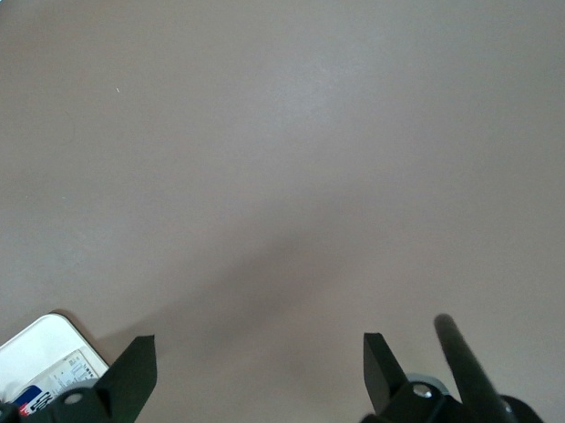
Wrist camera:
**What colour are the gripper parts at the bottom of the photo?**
The gripper parts are black.

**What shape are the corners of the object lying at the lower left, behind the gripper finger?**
Rounded

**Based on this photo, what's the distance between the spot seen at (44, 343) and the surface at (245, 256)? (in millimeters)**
402 mm

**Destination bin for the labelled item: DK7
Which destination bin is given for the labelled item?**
The labelled item's destination bin is DK7.

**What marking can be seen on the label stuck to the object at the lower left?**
Printed text and a barcode-like code

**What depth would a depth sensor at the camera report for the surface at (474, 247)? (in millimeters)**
594 mm

